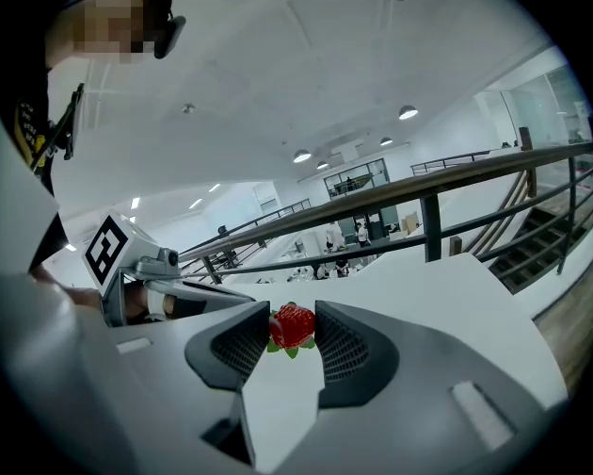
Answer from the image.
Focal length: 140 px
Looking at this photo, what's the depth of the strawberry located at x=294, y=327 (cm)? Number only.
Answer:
8.9
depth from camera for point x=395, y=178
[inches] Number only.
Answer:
219.7
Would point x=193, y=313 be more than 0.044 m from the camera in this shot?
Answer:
yes
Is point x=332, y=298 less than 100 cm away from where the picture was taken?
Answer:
yes
